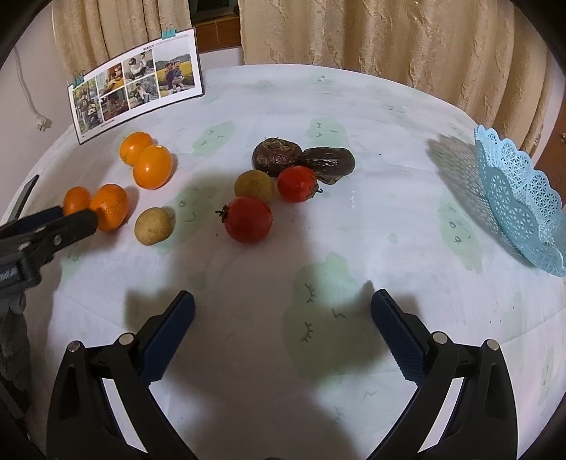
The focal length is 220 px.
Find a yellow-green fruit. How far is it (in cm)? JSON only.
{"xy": [254, 184], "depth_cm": 14.0}
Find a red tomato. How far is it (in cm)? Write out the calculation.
Location: (248, 219)
Edge pixels: (233, 199), (262, 240)
Apparent size = √((262 - 233)² + (240 - 199)²) = 50 px
Actual size ≈ 2.9 cm
Distance = focal length · actual size / apparent size = 220 · 2.9 / 50 = 12.8 cm
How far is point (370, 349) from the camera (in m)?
0.095
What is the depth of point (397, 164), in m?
0.183
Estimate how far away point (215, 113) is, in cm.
25.7
